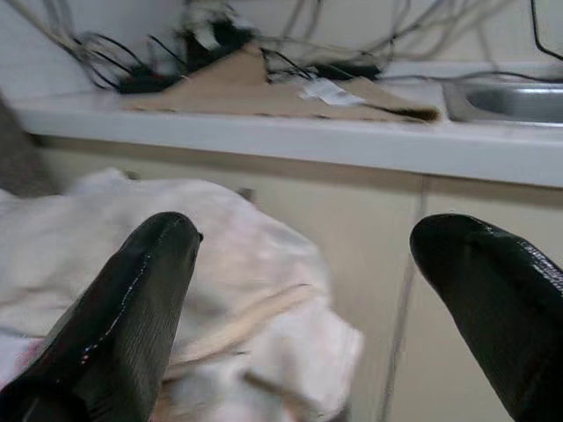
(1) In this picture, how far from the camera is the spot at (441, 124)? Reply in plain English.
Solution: The distance from the camera to the spot at (441, 124) comes out to 34.6 centimetres.
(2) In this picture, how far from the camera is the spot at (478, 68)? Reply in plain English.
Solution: The distance from the camera to the spot at (478, 68) comes out to 69.5 centimetres.
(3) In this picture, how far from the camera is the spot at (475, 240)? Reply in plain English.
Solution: The distance from the camera to the spot at (475, 240) comes out to 7.9 centimetres.
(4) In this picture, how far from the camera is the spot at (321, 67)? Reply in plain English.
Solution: The distance from the camera to the spot at (321, 67) comes out to 71.5 centimetres.
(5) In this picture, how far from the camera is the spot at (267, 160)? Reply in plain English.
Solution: The distance from the camera to the spot at (267, 160) comes out to 39.1 centimetres.
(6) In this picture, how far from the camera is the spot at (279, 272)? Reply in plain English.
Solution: The distance from the camera to the spot at (279, 272) comes out to 30.9 centimetres.
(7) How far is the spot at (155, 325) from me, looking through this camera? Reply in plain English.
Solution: Looking through the camera, the spot at (155, 325) is about 7.2 centimetres away.
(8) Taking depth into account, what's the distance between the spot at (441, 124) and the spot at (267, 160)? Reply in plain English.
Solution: The estimated distance from the spot at (267, 160) to the spot at (441, 124) is 17.9 centimetres.
